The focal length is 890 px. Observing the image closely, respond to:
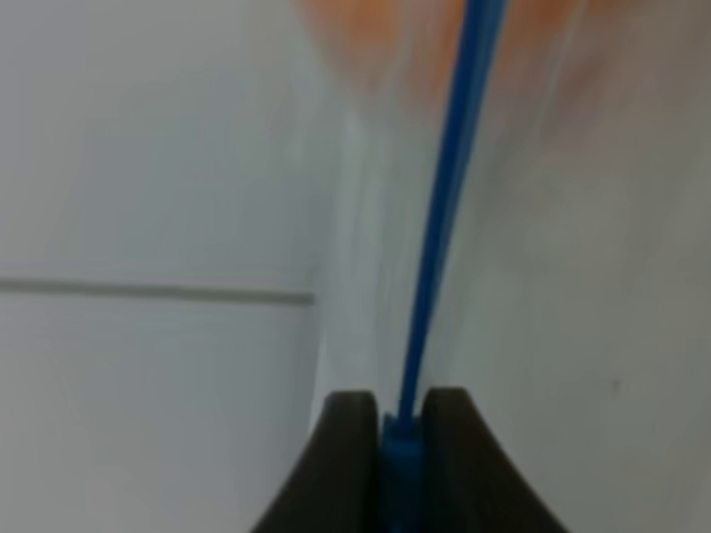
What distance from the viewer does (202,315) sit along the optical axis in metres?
0.339

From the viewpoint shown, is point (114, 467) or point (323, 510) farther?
point (114, 467)

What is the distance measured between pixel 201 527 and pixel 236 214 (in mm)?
149

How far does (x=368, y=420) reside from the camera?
111 millimetres

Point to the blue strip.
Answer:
[450,176]

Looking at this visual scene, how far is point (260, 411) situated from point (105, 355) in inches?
2.53

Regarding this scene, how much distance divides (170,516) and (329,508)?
31.1cm

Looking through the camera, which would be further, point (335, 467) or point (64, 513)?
point (64, 513)

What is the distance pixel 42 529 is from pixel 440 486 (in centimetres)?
32.4

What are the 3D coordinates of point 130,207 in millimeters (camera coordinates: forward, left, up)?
(312, 78, 20)

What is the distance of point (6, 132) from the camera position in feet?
0.965

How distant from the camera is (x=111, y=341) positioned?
341 millimetres

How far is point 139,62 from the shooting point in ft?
0.944

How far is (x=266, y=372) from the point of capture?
35.3 cm

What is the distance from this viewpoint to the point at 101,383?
349 mm

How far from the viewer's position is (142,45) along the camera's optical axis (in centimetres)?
28.5

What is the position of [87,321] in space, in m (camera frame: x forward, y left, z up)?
(0.336, 0.099, -0.020)
